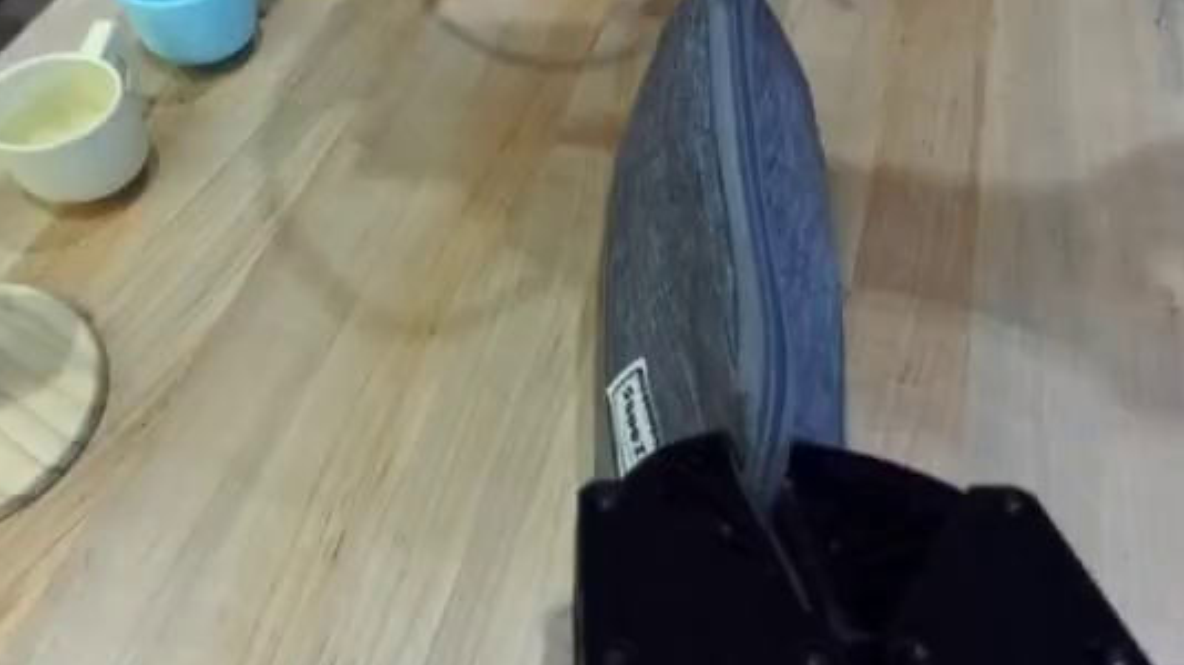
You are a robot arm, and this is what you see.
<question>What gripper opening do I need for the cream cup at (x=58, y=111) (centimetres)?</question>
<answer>5.5 centimetres.</answer>
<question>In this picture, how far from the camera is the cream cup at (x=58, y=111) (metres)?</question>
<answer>0.333 metres.</answer>
